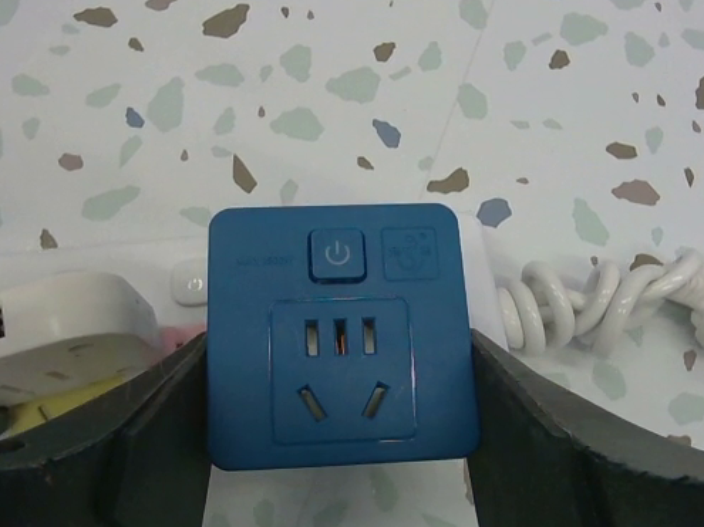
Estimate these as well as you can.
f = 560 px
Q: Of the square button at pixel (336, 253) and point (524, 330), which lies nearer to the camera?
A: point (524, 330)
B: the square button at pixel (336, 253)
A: B: the square button at pixel (336, 253)
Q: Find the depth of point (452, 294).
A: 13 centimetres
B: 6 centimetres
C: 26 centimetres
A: A: 13 centimetres
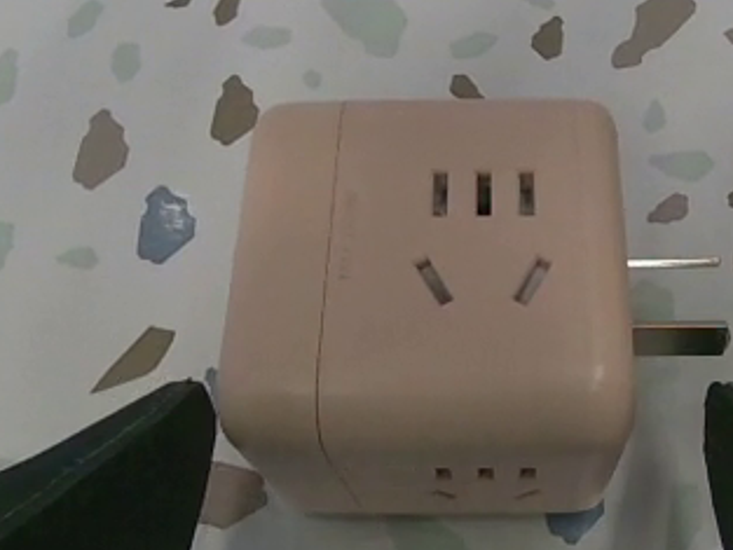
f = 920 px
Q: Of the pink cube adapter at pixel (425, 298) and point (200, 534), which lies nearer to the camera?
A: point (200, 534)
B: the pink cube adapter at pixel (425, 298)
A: B: the pink cube adapter at pixel (425, 298)
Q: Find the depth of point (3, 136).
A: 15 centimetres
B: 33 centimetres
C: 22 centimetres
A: C: 22 centimetres
